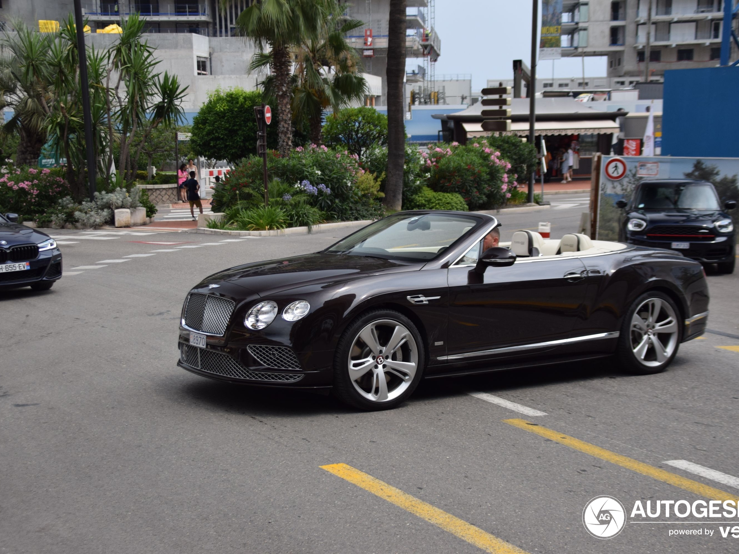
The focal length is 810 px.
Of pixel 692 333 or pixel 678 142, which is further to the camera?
pixel 678 142

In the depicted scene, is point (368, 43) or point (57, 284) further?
point (368, 43)

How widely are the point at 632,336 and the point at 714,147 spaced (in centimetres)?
2331

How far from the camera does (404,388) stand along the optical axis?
227 inches

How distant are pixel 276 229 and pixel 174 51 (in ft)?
144

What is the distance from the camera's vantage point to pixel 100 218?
24322 millimetres

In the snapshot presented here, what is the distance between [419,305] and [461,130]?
134ft

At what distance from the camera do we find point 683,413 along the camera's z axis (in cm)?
588

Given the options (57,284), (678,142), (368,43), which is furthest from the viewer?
(368,43)

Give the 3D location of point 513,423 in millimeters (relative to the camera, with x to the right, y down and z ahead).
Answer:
(982, 1002, 5524)

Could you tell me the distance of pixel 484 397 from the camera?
6.22 metres

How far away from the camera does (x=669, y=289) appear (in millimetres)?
7066

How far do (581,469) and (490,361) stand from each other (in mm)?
1595

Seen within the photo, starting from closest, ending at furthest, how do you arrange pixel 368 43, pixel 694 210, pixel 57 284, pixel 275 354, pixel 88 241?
1. pixel 275 354
2. pixel 57 284
3. pixel 694 210
4. pixel 88 241
5. pixel 368 43

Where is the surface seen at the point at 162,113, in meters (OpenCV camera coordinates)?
(-6.31, -4.98, 24.66)

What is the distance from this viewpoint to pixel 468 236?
6.31 meters

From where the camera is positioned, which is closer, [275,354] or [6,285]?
[275,354]

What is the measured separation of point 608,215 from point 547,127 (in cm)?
2746

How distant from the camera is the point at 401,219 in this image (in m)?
6.98

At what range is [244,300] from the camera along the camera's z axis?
18.3 ft

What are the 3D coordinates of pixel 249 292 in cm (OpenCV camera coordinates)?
(-83, 10, 563)

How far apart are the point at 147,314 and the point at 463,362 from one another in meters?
5.16

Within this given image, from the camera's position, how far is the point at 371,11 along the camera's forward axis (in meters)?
75.4
